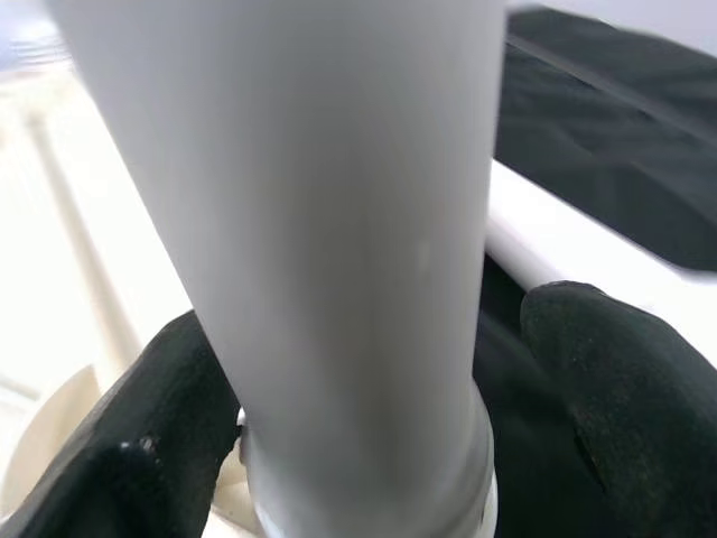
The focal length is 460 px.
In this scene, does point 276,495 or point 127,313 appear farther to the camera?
point 127,313

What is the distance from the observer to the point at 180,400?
2.39 inches

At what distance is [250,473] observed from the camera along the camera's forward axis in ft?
0.253

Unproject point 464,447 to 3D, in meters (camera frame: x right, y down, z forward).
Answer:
(0.018, 0.031, 0.075)

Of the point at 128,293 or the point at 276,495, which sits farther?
the point at 128,293

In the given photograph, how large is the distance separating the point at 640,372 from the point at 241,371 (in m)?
0.057

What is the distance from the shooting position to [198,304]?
65mm

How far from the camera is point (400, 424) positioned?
6.4 cm

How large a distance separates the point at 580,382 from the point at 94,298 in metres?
0.190

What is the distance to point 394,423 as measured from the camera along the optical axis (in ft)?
0.207

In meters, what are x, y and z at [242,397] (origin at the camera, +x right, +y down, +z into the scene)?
(-0.017, 0.020, 0.068)

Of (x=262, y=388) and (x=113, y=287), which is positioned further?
(x=113, y=287)

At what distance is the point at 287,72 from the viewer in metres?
0.043

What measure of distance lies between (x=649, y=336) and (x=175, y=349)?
70 mm

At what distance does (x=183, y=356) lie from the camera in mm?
64

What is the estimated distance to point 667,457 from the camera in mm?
57

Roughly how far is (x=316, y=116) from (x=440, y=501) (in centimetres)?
6.1

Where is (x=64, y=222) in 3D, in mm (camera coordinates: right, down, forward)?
(-159, -21, 243)

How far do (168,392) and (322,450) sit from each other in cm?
2.2

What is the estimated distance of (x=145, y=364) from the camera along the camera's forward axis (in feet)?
0.211

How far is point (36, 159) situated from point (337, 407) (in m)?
0.353
